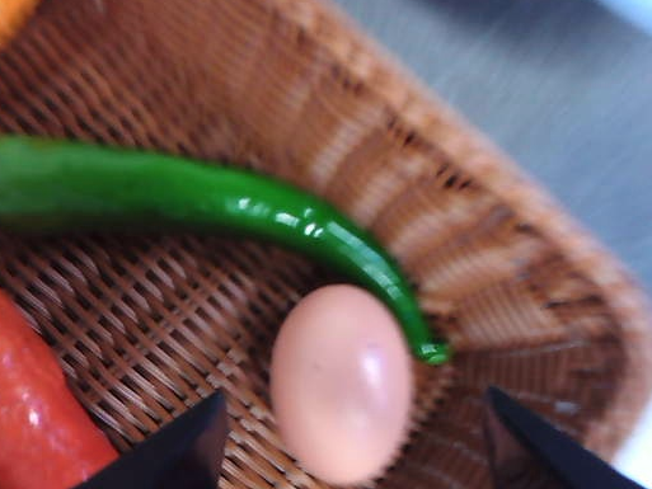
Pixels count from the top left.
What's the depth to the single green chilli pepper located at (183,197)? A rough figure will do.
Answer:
around 7 inches
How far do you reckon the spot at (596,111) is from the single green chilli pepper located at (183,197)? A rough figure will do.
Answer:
around 7 inches
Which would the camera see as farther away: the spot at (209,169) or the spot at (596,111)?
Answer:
the spot at (596,111)
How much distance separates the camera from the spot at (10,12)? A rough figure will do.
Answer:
around 8 inches
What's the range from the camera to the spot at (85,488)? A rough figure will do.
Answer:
around 3 inches
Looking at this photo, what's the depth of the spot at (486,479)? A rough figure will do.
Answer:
around 7 inches
